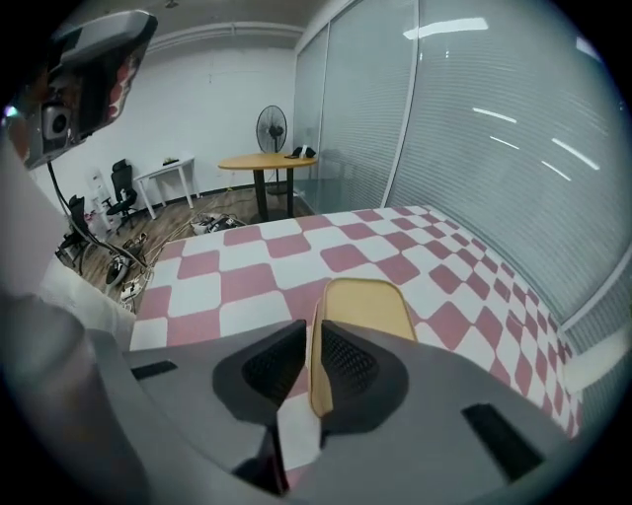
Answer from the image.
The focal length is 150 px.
Q: Identify whichever of the point at (359, 142) and the point at (262, 287) lies farther from the camera.
(A) the point at (359, 142)
(B) the point at (262, 287)
A: A
Q: Identify whichever of the point at (276, 176) and the pink-and-white checked table at (247, 266) lies farther from the camera.
(A) the pink-and-white checked table at (247, 266)
(B) the point at (276, 176)
A: B
Q: Identify whichever of the point at (299, 185) and the point at (346, 145) lies farther from the camera.
(A) the point at (299, 185)
(B) the point at (346, 145)
A: A
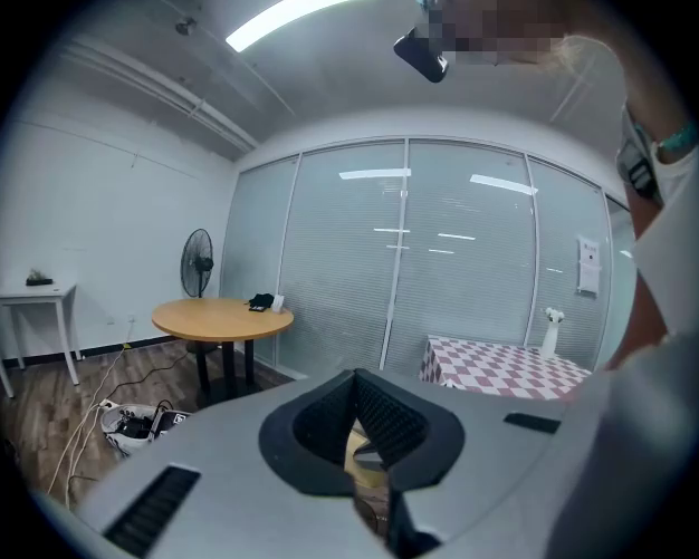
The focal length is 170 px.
Q: Identify whichever of the point at (417, 285) and the point at (201, 235) lies farther from the camera.
(A) the point at (201, 235)
(B) the point at (417, 285)
A: A
Q: Identify whichever of the point at (224, 186) and the point at (373, 134) lies farther from the camera.
(A) the point at (224, 186)
(B) the point at (373, 134)
A: A
